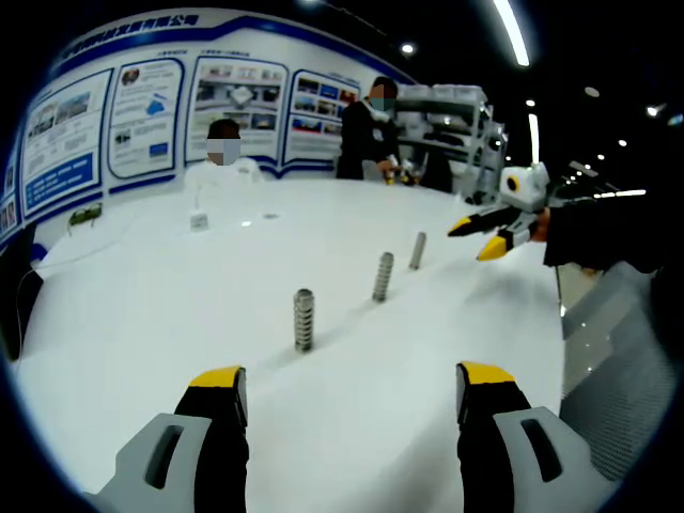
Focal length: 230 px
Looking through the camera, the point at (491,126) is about 206.3 cm away.
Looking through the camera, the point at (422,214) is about 72.2 cm away.
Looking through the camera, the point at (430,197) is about 117.4 cm away.
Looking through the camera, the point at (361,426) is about 12.3 cm away.
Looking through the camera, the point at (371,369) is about 17.0 cm away.
